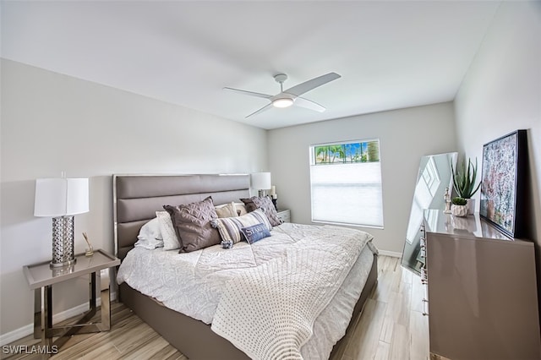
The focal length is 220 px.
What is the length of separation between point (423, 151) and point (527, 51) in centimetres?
262

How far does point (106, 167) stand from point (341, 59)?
2.86 m

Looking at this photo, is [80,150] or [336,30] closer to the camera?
[336,30]

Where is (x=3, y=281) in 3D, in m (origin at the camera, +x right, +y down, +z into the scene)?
(-2.37, 0.90, 1.98)

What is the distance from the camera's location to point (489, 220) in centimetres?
180

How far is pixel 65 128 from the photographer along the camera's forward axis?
236 cm

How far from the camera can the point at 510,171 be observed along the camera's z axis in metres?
1.47

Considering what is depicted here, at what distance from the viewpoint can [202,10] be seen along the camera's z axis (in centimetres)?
153

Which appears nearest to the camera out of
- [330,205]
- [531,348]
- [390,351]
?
[531,348]

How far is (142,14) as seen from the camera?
1.54 meters

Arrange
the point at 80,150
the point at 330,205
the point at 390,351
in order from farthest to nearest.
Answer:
the point at 330,205
the point at 80,150
the point at 390,351

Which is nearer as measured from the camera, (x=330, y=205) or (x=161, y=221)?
(x=161, y=221)

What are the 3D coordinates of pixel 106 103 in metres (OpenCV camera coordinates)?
(-1.95, -0.91, 2.66)

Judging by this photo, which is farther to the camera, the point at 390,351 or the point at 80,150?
the point at 80,150

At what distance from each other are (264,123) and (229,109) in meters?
1.16

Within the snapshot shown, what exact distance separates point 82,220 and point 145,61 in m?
1.83

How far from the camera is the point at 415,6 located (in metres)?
1.54

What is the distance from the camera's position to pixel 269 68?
7.57 ft

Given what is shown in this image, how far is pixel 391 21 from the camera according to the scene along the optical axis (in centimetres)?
168

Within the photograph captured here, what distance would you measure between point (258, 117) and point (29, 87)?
2955mm

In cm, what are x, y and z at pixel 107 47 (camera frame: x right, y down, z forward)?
(-139, -113, 190)

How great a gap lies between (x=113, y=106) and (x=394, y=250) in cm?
480

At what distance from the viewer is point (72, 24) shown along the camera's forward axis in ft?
5.35
